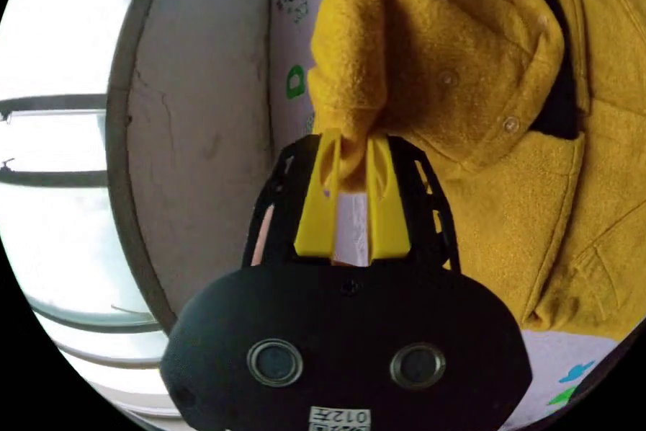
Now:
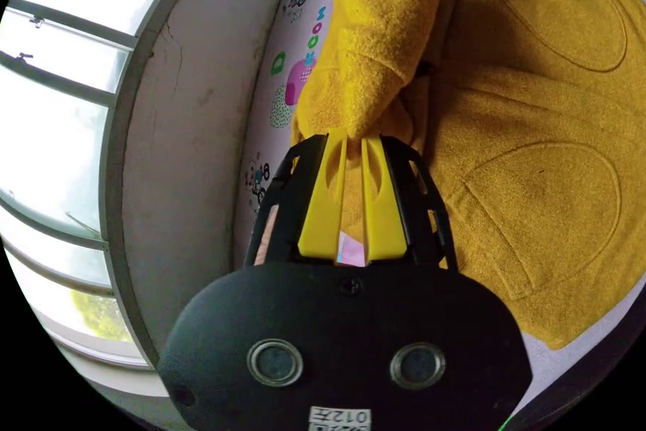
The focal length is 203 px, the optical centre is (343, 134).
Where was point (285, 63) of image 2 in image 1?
[305, 80]
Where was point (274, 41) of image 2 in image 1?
[278, 51]
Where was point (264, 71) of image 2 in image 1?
[277, 93]
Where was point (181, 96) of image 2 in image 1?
[183, 157]
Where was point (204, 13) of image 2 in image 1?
[178, 39]
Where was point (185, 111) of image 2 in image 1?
[194, 174]
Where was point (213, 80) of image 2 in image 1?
[216, 123]
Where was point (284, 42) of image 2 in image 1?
[295, 51]
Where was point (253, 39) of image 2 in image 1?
[251, 54]
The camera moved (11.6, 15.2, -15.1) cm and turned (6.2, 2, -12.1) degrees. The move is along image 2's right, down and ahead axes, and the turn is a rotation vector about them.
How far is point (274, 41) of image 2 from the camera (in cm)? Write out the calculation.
Match in image 1: (278, 51)
Lens distortion: too large to triangulate
Depth: about 78.9 cm
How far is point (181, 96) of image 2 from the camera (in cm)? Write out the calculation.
Match in image 1: (183, 157)
Lens distortion: too large to triangulate
Depth: about 58.1 cm
